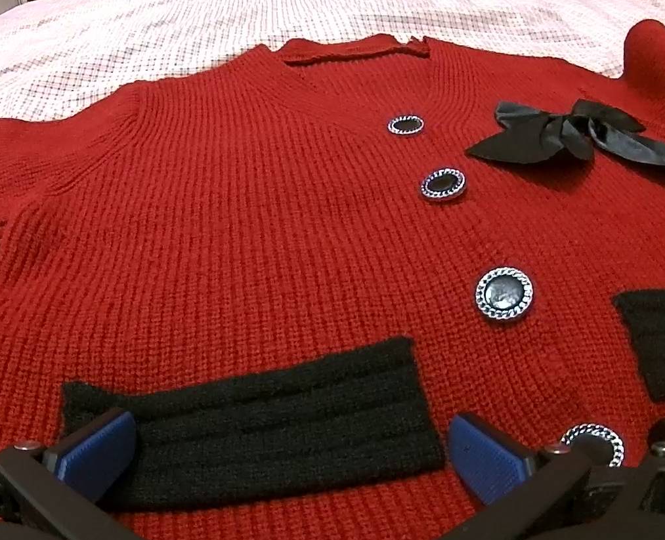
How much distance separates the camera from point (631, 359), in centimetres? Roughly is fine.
15
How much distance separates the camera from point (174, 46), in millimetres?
439
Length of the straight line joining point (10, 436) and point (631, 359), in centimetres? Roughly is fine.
22
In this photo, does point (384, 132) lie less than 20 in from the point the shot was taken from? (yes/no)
Yes
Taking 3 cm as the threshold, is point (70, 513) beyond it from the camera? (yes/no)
Yes
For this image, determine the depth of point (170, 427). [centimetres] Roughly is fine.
14
